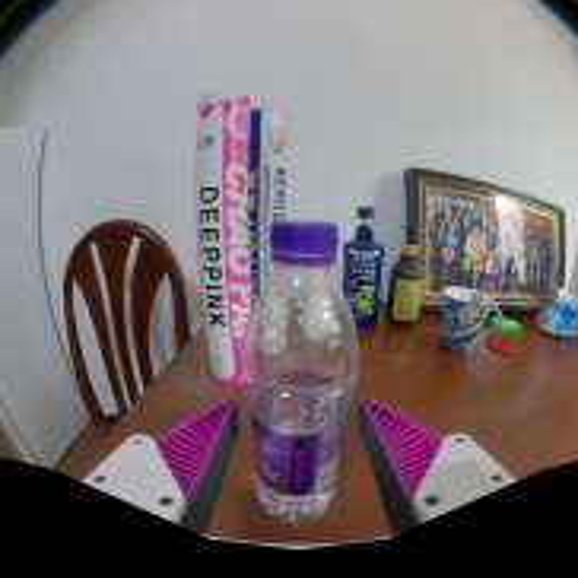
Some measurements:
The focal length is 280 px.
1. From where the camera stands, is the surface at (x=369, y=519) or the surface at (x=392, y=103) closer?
surface at (x=369, y=519)
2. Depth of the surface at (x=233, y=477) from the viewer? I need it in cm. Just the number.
21.9
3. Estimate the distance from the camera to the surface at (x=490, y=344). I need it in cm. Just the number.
44.2
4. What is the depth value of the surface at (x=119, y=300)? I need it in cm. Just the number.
60.8
